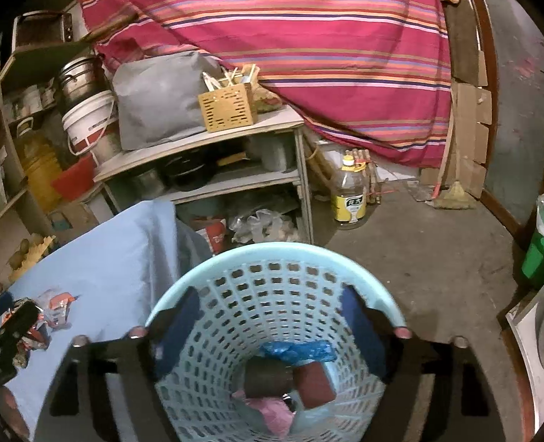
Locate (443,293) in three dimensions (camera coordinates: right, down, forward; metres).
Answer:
(0.660, 0.270, 0.630)

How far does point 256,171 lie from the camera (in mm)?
795

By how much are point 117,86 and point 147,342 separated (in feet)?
3.057

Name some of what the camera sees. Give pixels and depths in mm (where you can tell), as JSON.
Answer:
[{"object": "light blue perforated basket", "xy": [275, 279], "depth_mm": 281}, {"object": "dark red packet", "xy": [315, 384], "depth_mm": 283}, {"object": "green bin", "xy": [539, 253]}, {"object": "striped red cloth", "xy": [304, 63], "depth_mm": 752}, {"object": "dark roll", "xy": [265, 380], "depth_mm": 274}, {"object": "oil bottle", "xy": [347, 196], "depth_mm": 904}]

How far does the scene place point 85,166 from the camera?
62.9 cm

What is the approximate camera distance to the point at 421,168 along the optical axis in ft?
3.800

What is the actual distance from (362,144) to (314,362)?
3.359ft

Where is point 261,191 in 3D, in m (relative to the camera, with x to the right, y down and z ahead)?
(-0.048, -0.136, 1.026)

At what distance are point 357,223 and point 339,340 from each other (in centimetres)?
79.8

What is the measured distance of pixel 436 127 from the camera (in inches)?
36.75

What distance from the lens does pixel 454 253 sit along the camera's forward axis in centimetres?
74.9

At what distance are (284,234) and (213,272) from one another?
701 mm

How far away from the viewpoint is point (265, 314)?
316 millimetres

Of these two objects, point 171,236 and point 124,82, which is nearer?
point 171,236

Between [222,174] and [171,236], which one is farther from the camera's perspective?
[222,174]

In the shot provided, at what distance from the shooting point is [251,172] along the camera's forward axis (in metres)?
0.794

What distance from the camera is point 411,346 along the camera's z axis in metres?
0.058
